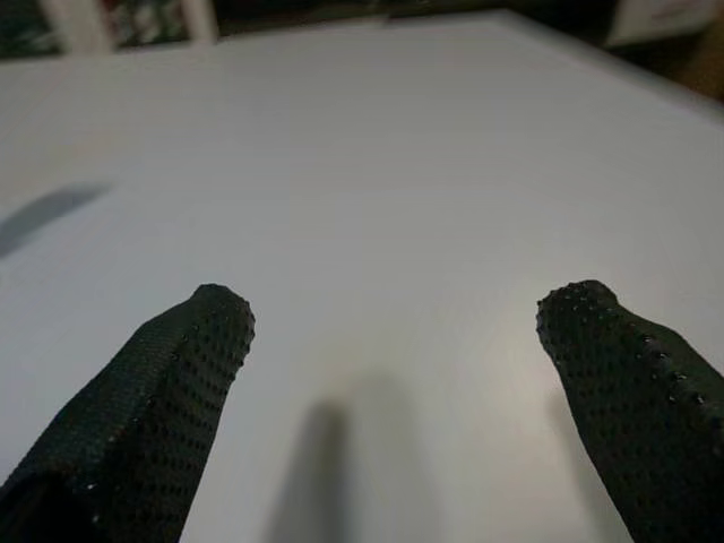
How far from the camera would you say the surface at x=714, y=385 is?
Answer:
Around 0.063 metres
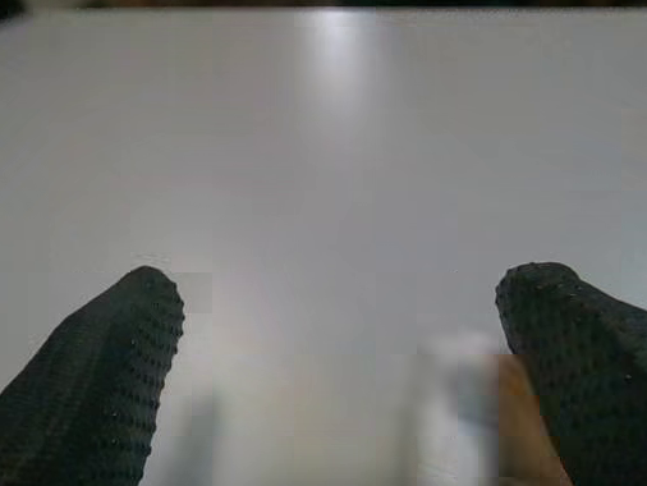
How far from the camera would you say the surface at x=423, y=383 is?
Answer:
Around 0.170 metres
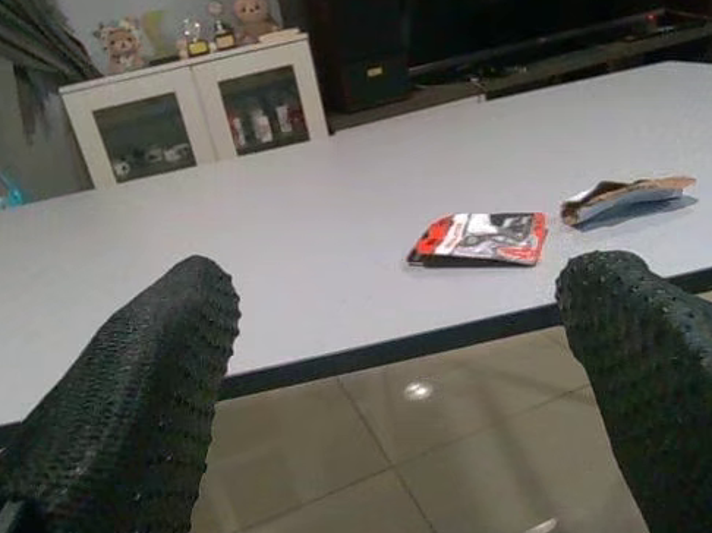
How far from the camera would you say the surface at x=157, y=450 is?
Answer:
Around 0.069 metres
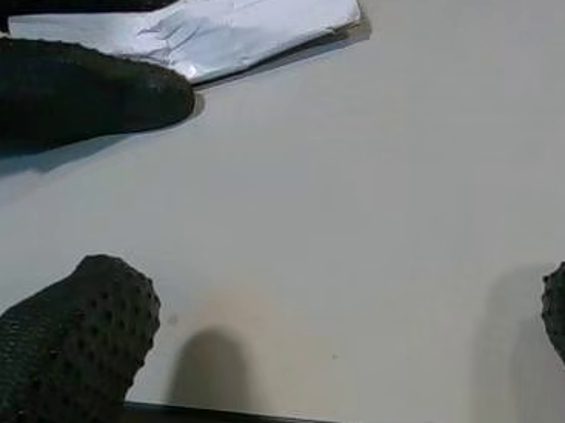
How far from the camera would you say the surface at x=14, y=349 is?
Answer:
Around 0.070 metres
